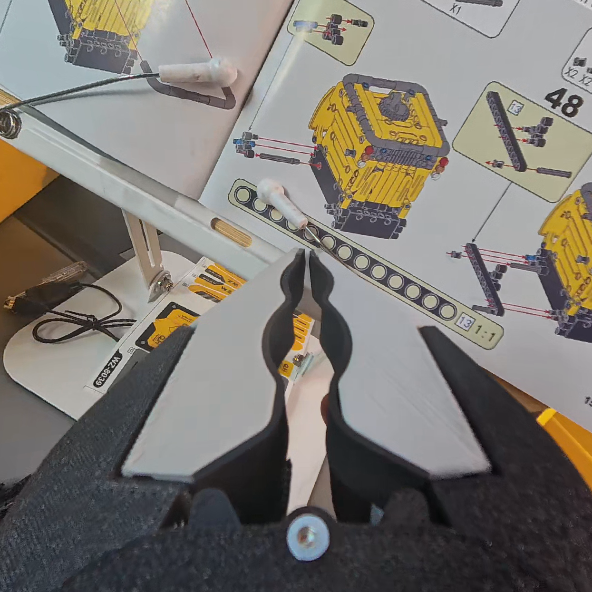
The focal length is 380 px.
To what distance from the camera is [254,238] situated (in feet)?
0.522

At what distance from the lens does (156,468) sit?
0.065m

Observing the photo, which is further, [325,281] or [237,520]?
[325,281]

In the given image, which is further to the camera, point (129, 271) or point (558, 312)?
point (129, 271)

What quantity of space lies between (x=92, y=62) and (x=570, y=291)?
0.204 m

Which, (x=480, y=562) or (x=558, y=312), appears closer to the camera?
(x=480, y=562)

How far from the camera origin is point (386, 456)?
0.066 metres

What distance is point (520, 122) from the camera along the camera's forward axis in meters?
0.135

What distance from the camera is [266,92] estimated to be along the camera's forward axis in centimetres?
14.9

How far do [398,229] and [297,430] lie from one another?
0.193 metres

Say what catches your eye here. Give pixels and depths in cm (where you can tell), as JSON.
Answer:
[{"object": "black cord", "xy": [78, 322]}, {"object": "open instruction booklet", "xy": [498, 70], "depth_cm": 13.3}]

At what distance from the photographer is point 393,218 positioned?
15.0cm

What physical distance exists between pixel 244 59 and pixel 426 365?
0.132m

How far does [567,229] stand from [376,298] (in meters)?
0.090

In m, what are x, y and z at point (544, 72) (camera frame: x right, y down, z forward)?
(0.089, -0.079, 0.131)

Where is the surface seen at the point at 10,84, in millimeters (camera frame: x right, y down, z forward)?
(-114, -85, 157)

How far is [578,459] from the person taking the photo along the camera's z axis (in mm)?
278

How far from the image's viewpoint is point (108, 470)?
2.57 inches
